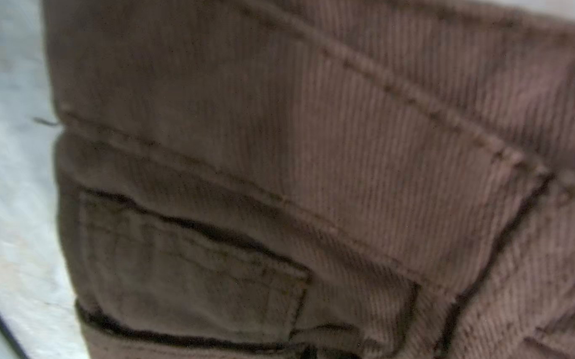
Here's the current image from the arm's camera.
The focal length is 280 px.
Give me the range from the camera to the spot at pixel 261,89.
67 mm
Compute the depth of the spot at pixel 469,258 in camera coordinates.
59 mm
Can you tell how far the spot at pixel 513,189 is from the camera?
52 mm
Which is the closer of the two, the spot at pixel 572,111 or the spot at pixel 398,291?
the spot at pixel 572,111
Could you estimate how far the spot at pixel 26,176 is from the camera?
121 mm
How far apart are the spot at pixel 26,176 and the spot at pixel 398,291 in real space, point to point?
138 mm
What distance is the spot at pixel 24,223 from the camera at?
137 mm
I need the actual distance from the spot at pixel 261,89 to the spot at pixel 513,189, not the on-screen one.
57 mm
